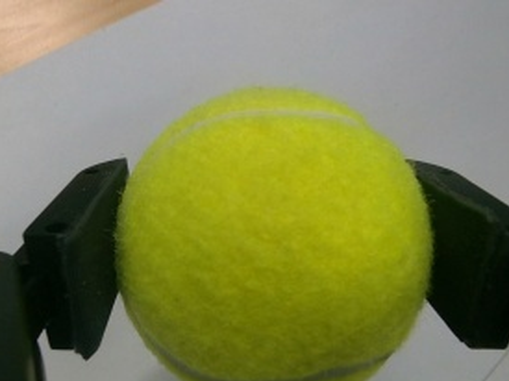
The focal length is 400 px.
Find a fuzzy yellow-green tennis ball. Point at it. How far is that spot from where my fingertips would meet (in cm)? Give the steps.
Where the fingertips would meet: at (254, 204), depth ≈ 10.8 cm
Fuzzy yellow-green tennis ball: at (273, 226), depth ≈ 7.3 cm
Ahead = object depth - fingertip depth = 7.3 - 10.8 = -3.5 cm
Right of the fingertips ≈ 0.2 cm
Down from the fingertips ≈ 0.5 cm
Total distance = √(ahead² + right² + down²) = √((-3.5)² + 0.2² + 0.5²) = 3.5 cm
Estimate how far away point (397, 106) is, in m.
0.254
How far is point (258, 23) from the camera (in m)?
0.279
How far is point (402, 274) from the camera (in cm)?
7.8
